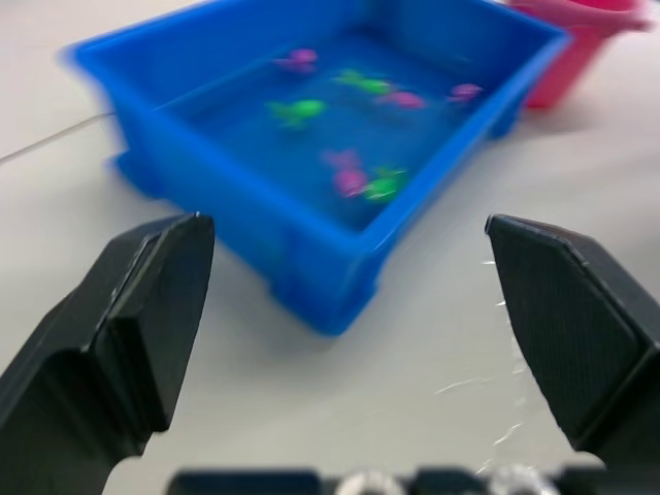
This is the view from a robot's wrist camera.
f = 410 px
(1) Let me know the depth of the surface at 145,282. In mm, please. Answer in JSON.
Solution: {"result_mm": 63}
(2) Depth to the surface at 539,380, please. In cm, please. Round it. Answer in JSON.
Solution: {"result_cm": 8}
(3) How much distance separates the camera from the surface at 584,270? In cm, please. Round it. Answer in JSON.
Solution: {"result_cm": 7}
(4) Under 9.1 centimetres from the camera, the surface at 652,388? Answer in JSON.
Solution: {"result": true}
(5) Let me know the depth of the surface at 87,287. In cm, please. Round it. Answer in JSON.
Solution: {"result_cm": 6}
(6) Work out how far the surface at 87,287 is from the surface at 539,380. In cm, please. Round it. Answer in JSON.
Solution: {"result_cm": 8}
